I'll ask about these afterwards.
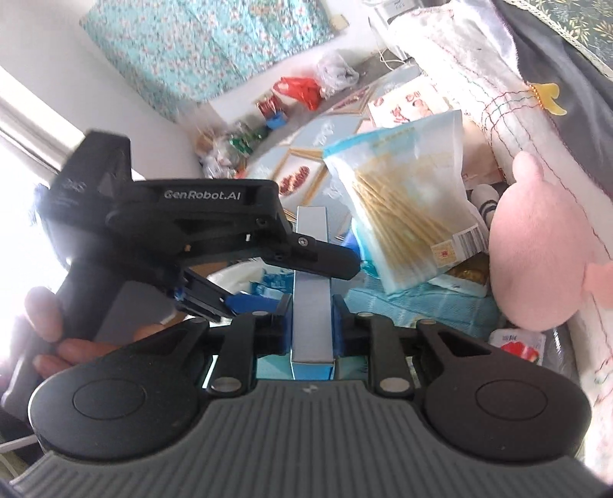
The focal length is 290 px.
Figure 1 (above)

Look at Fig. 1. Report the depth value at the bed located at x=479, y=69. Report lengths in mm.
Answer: Approx. 203 millimeters.
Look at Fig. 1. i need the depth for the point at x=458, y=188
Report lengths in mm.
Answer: Approx. 176 millimeters.
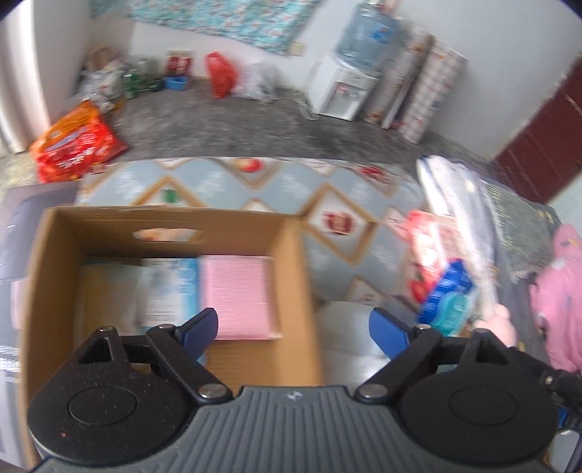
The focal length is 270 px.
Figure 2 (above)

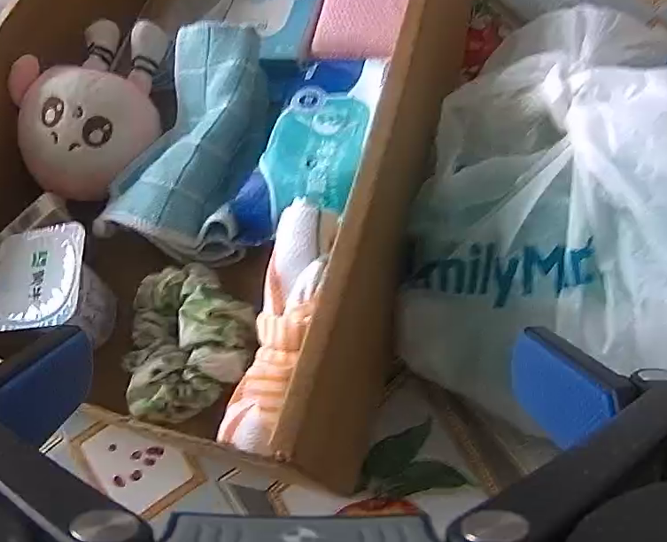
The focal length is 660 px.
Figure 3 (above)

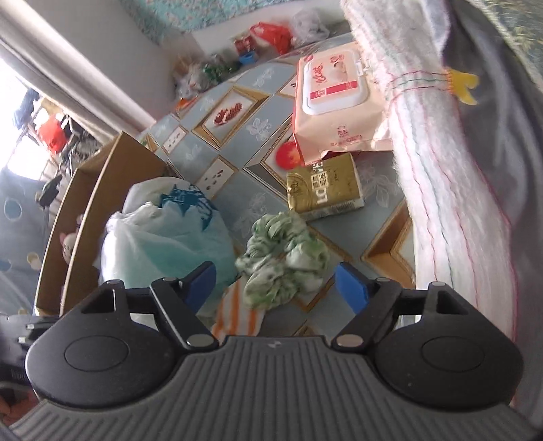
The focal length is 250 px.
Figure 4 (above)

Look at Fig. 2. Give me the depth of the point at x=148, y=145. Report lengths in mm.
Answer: Approx. 984 millimeters.
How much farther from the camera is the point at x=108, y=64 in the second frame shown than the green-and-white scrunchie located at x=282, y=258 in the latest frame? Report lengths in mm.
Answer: 720 millimeters.
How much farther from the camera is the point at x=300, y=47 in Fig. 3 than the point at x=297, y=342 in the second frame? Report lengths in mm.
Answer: 164 millimeters.
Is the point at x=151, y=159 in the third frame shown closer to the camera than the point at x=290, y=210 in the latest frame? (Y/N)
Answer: N.
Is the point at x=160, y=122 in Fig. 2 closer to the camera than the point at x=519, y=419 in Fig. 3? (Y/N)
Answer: N.
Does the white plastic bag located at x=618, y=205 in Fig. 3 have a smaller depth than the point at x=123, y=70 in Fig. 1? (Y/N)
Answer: Y.
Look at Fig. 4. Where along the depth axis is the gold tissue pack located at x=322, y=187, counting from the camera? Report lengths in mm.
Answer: Approx. 243 millimeters.
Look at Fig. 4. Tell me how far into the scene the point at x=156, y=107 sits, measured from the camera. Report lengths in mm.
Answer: Approx. 1483 millimeters.
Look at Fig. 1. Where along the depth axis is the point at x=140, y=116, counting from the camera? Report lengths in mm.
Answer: Approx. 1497 millimeters.
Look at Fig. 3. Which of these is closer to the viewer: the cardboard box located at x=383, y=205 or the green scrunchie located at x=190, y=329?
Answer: The cardboard box.
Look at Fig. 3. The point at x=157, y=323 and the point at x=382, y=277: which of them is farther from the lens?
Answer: The point at x=157, y=323.
